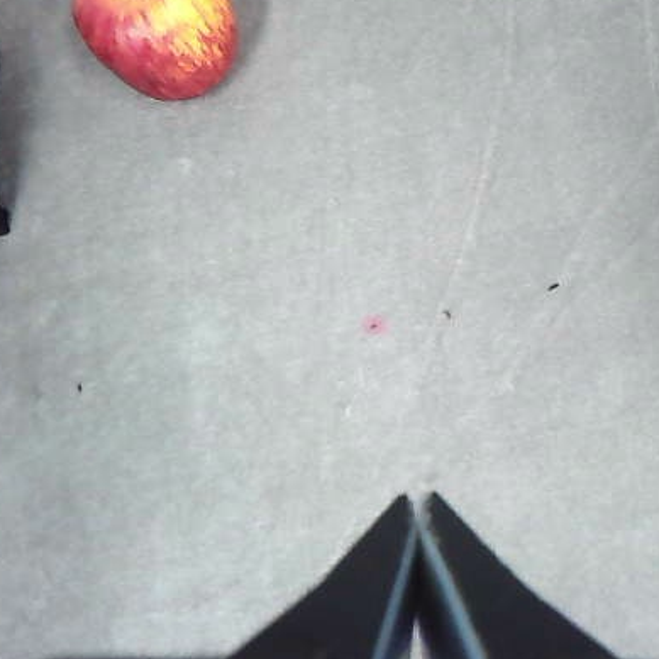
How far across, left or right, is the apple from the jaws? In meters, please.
0.122 to the left
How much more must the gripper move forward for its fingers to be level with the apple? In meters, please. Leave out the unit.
0.275
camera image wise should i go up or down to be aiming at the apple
up
